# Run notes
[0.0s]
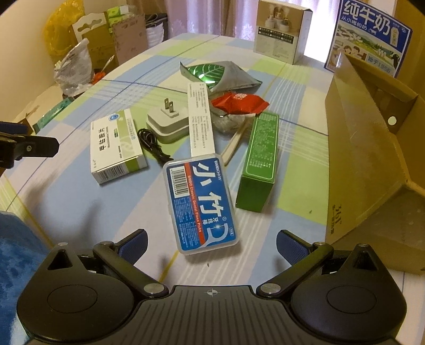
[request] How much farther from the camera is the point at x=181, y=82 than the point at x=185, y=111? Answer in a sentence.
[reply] It's 10.6 centimeters farther away.
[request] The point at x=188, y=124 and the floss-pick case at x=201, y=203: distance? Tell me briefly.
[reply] About 15.3 centimeters apart.
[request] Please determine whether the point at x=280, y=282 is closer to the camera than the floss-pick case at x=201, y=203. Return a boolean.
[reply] True
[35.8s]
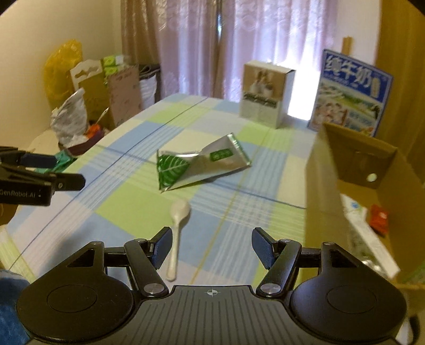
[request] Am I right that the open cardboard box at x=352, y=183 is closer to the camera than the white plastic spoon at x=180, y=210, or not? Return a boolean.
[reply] False
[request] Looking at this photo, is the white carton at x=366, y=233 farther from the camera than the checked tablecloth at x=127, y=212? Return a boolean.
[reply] False
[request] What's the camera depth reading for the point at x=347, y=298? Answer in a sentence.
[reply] It's 4.3 centimeters away.
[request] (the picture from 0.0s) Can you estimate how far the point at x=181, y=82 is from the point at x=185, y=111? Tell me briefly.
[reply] Looks like 15.5 centimeters.
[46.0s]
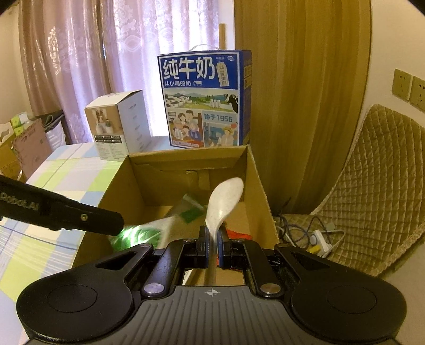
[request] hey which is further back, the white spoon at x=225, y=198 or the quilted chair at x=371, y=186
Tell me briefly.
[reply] Probably the quilted chair.
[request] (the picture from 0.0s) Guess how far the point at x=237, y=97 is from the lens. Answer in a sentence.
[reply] The point at x=237, y=97 sits about 24.3 centimeters away.
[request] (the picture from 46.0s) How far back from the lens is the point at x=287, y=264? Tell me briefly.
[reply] Maybe 7.0 centimeters.
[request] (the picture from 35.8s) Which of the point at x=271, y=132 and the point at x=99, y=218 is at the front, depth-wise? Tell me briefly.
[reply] The point at x=99, y=218, by the look of it.
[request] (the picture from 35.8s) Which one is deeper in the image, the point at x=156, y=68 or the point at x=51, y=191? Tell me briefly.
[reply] the point at x=156, y=68
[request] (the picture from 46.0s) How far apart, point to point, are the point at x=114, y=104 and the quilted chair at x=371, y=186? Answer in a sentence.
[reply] My estimate is 78.5 centimeters.
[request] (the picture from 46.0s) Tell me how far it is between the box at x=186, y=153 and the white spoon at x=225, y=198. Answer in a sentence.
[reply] It's about 18.3 centimeters.
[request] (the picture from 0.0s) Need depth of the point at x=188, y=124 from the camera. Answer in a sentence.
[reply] I'd say 27.8 centimeters.
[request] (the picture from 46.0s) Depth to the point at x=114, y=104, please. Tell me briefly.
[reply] 43.0 centimeters from the camera.
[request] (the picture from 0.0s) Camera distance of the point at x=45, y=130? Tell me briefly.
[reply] Close to 30.7 centimeters.
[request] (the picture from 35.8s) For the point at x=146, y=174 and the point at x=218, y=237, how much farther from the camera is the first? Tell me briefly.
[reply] Around 10.3 centimeters deeper.
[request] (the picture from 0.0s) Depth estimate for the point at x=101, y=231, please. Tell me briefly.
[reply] Depth: 19.6 centimeters.
